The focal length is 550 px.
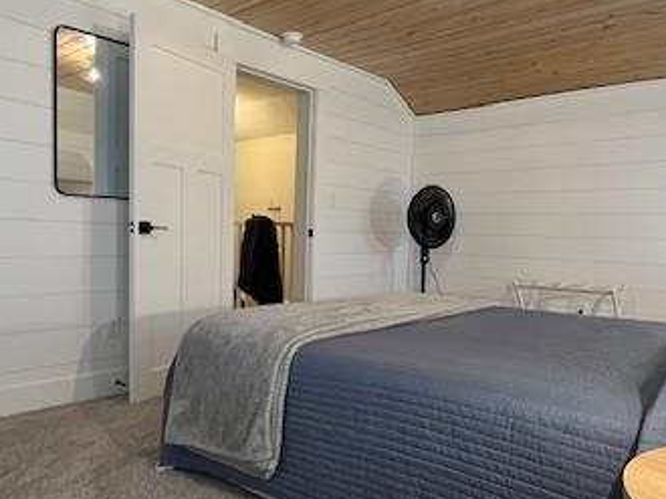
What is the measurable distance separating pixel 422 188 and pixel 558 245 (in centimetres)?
120

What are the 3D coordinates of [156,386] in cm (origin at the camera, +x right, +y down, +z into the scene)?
(-99, 78, 310)

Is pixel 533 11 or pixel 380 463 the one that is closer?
pixel 380 463

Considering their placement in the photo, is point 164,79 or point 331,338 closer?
point 331,338

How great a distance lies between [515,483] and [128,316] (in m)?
2.42

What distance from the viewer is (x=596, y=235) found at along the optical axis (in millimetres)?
3901

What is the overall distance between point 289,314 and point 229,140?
181 cm

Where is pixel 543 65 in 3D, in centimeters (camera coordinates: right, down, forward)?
(148, -128, 382)

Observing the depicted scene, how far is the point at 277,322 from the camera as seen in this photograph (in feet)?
6.32

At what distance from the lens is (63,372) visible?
9.71ft

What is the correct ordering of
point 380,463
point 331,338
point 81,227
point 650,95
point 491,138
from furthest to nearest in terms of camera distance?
point 491,138, point 650,95, point 81,227, point 331,338, point 380,463

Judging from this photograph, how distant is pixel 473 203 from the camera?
457 centimetres

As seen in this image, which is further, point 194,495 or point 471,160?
point 471,160

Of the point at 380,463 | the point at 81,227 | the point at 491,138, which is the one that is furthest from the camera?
the point at 491,138

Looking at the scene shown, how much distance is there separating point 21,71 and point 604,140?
12.0 feet

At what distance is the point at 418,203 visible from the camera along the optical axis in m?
4.55

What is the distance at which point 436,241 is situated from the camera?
446 centimetres

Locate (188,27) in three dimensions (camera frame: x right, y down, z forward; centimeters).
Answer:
(-88, -136, 345)

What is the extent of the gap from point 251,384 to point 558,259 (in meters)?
3.09

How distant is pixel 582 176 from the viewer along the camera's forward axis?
3.97 metres

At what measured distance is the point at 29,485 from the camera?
198 cm

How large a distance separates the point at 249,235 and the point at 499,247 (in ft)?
7.23

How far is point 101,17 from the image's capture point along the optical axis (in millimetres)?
3084
